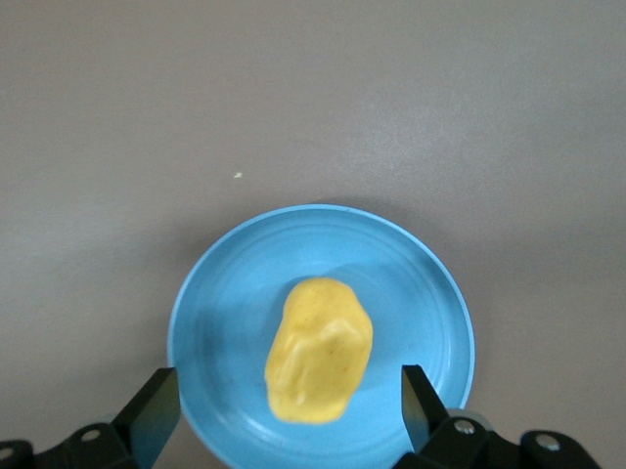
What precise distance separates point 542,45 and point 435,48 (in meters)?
0.07

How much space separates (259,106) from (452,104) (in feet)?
0.41

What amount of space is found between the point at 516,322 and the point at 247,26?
0.27 meters

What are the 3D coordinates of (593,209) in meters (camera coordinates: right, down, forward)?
(0.180, -0.017, 0.243)

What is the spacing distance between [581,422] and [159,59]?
0.38 metres

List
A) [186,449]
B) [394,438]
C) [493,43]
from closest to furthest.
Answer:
[493,43]
[394,438]
[186,449]

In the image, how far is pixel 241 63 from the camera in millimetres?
246

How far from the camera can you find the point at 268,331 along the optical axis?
0.26m

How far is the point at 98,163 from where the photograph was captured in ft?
0.85

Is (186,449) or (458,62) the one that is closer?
(458,62)

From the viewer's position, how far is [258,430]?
26.5 centimetres

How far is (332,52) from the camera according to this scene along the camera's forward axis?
0.24 metres

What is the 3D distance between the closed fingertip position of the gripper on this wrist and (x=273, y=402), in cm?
7.7

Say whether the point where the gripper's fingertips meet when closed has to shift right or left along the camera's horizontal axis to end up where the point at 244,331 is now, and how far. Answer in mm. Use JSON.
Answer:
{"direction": "left", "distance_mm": 38}

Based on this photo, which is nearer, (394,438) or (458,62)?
(458,62)

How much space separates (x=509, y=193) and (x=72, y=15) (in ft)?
1.02

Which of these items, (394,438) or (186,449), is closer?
(394,438)

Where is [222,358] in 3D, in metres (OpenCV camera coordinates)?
(-0.064, 0.084, 0.261)

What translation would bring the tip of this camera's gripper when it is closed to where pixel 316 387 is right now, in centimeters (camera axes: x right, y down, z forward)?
(1.1, 2.8, 5.4)

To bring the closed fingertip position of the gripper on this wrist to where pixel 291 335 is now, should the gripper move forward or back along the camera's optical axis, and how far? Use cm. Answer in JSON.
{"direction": "forward", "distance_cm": 5.8}

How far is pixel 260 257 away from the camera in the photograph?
251 millimetres

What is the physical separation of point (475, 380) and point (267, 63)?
256mm

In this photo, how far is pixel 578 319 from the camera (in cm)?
25.2

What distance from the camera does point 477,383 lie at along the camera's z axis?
261 mm

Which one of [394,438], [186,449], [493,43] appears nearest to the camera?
[493,43]

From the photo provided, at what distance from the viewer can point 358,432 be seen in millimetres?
262

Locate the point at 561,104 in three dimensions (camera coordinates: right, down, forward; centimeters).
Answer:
(15.5, -8.3, 23.6)
